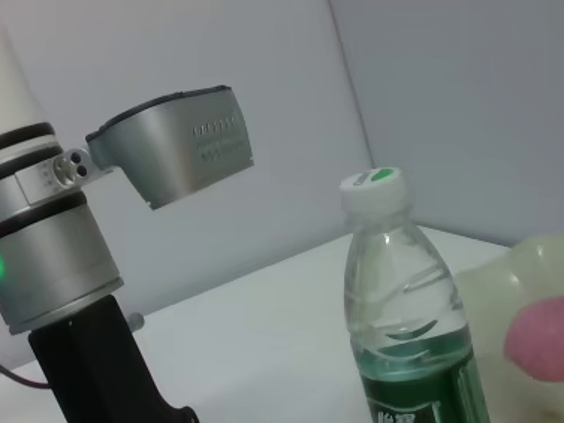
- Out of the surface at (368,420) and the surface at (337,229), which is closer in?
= surface at (368,420)
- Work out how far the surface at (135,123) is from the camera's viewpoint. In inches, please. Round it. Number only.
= 16
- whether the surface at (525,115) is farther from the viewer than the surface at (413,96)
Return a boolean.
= False
